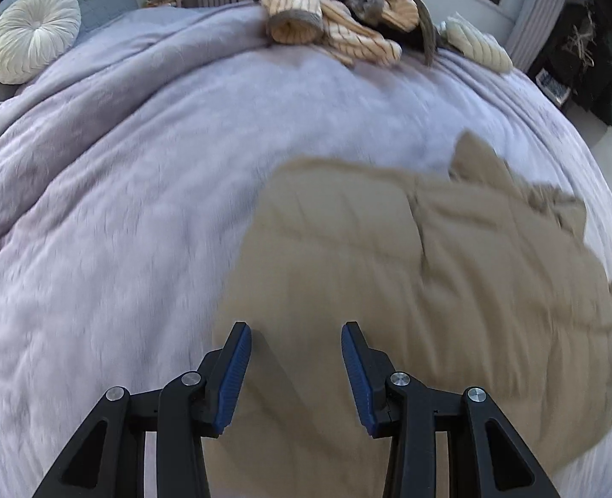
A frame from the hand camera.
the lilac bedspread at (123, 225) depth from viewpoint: 23.4 centimetres
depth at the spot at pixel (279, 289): 15.2 centimetres
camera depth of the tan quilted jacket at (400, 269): 15.3 centimetres
